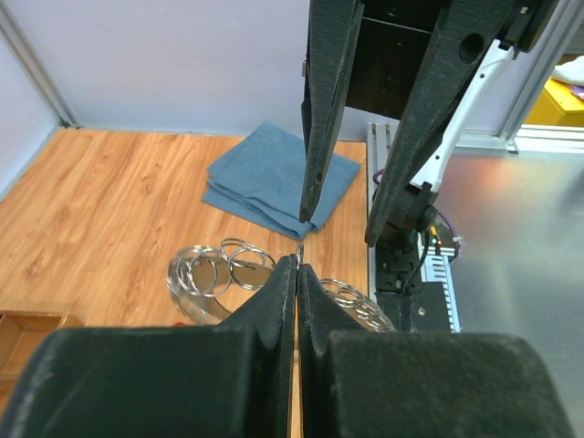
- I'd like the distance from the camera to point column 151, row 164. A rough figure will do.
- 0.74 meters.
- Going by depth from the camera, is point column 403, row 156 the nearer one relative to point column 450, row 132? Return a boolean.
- True
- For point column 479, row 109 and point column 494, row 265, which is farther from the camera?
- Point column 479, row 109.
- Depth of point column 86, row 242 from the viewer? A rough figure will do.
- 0.62 meters.
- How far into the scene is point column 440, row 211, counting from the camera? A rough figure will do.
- 0.65 meters.
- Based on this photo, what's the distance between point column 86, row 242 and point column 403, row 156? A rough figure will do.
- 0.64 meters.
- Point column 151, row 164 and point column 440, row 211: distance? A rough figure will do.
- 0.58 meters.
